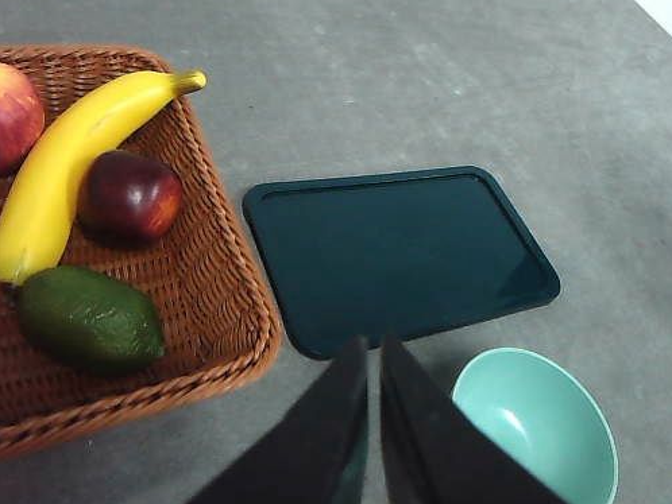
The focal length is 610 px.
[request] Estimate, in the real 3D scene, the distance from the woven brown wicker basket @ [6, 400] to the avocado @ [84, 316]. I need it in centimetres.
[reply] ~6.7 centimetres
[request] the depth at the woven brown wicker basket (centimetres)?
[reply] ~34.7 centimetres
